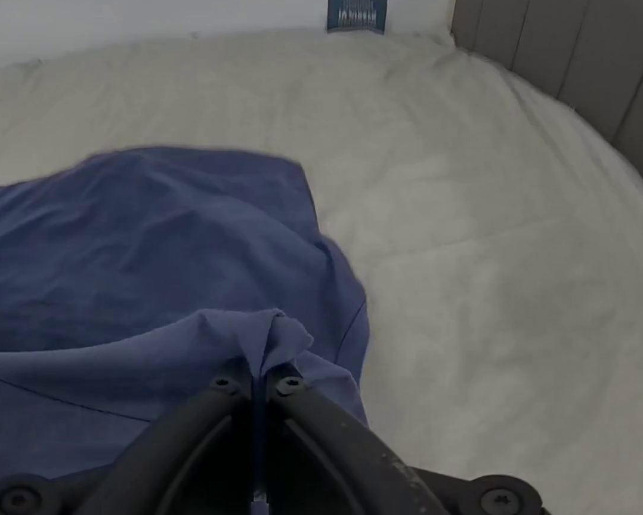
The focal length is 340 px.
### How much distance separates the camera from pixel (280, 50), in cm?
60.8 cm.

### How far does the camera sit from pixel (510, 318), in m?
0.251 m.

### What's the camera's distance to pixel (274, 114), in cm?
40.9 cm.

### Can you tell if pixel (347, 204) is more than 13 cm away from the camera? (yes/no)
Yes.

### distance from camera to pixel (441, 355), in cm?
23.1 cm.

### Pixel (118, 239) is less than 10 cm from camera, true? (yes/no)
No.

